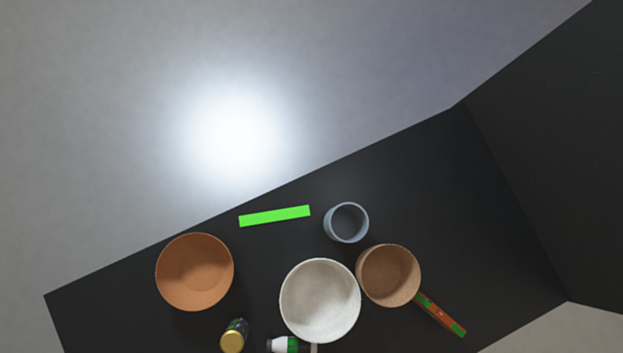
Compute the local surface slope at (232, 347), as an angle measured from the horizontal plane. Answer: 0°
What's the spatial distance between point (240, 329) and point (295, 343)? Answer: 6 inches
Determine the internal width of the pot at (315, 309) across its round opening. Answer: 8 inches
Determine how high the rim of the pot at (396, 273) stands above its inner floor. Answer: 5 inches
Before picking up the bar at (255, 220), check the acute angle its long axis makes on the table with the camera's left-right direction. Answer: 10°
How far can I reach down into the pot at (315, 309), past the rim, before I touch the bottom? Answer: 4 inches
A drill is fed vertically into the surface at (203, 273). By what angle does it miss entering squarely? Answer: 0°
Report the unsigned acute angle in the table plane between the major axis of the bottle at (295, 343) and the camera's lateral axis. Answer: 3°
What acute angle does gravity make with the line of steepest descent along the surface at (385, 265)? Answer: 90°
